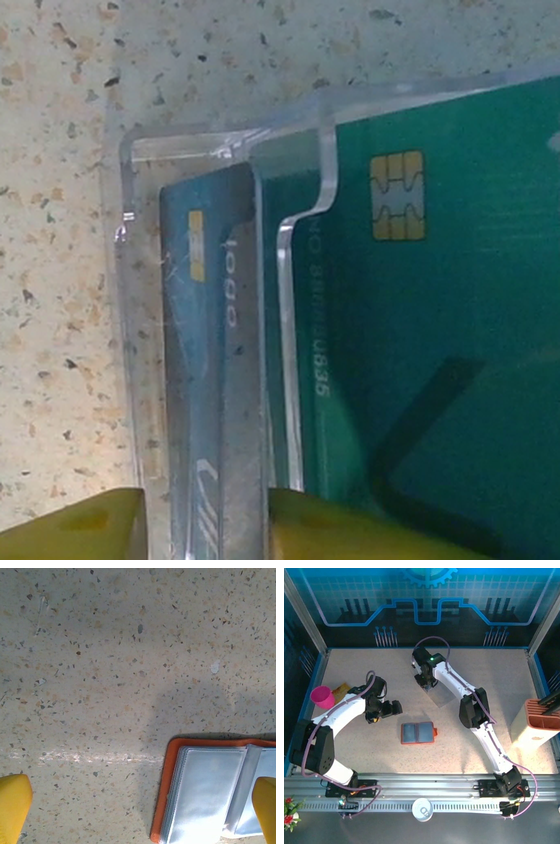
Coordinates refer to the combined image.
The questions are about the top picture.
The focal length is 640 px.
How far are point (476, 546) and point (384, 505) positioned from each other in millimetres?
13

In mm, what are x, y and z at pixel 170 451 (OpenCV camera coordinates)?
(-22, 35, 127)

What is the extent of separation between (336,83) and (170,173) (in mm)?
38

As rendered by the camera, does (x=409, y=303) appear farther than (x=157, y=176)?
No

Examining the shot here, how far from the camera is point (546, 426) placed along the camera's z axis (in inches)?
2.83

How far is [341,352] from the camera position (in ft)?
0.30

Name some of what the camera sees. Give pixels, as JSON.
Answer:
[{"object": "grey-blue plastic card", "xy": [207, 341]}]

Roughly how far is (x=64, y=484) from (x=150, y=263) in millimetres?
49

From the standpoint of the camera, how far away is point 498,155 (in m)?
0.07

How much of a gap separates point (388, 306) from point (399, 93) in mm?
63

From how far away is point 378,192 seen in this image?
0.09 m

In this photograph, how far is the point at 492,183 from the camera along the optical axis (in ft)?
0.25

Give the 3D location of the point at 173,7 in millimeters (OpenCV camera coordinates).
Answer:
(-21, -53, 123)

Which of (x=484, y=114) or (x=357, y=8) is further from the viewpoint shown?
(x=357, y=8)

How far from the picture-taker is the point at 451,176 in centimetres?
7.9

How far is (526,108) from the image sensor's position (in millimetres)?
72

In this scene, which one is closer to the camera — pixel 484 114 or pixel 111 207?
pixel 484 114

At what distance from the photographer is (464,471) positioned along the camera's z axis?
79 millimetres
